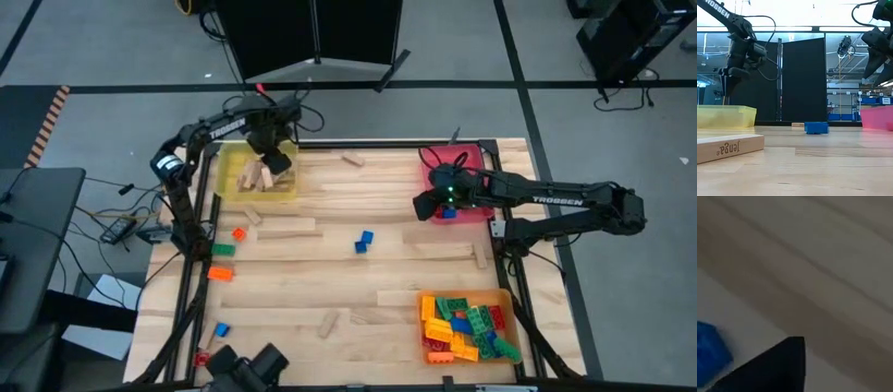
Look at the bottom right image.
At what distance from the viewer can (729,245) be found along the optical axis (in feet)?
1.03

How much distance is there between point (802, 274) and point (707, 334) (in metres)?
0.07

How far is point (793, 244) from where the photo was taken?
0.947 feet

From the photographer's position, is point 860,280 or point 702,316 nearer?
point 860,280

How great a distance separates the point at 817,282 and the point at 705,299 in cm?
8.9

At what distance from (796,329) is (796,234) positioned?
0.07 metres

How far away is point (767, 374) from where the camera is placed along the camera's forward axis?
0.08 meters

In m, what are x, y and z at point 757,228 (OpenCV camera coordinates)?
(-0.026, -0.049, 0.306)

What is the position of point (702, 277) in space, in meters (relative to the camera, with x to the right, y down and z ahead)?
(-0.068, -0.012, 0.316)

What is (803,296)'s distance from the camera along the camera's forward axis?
0.900 feet

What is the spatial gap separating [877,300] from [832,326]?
0.03 meters

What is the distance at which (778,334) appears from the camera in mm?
275

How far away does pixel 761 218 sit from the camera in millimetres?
306

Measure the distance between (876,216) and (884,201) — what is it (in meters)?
0.01

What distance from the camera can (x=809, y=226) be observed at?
287mm

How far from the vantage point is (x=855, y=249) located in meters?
0.27

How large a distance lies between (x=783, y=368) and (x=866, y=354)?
0.17 metres

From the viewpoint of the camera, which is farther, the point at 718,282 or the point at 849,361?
the point at 718,282

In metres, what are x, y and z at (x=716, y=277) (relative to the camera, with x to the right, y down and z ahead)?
(-0.057, -0.012, 0.310)

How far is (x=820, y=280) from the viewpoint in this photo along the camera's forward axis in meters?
0.27
